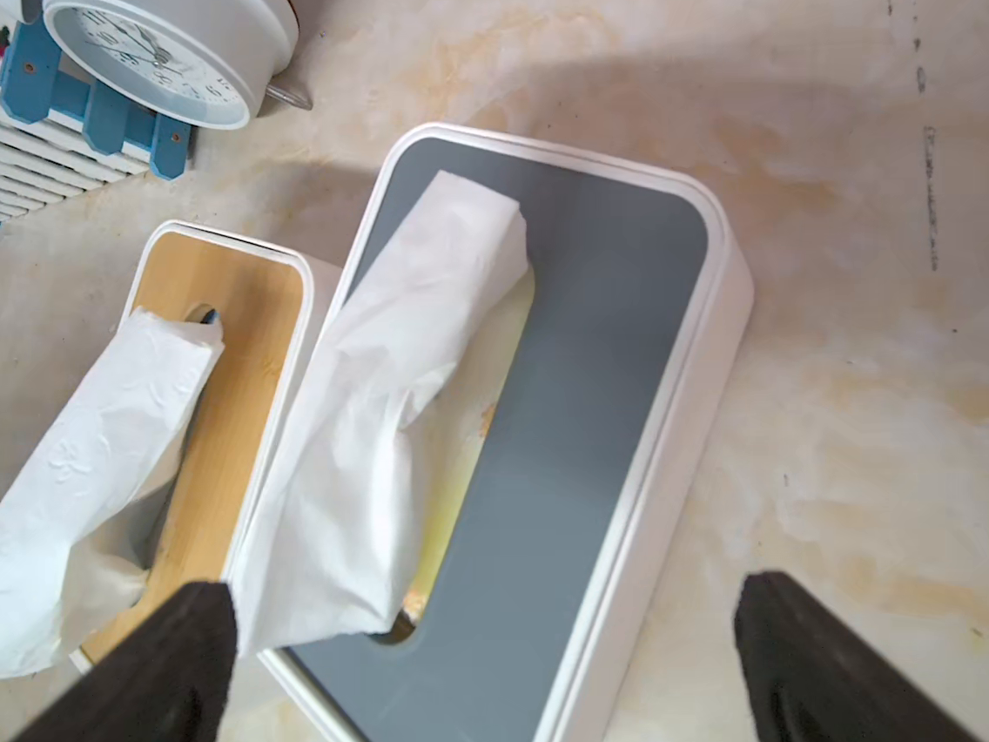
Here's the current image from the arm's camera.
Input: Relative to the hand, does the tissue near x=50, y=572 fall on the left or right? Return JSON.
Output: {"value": "left"}
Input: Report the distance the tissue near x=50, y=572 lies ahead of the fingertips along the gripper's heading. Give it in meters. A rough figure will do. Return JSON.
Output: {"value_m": 0.06}
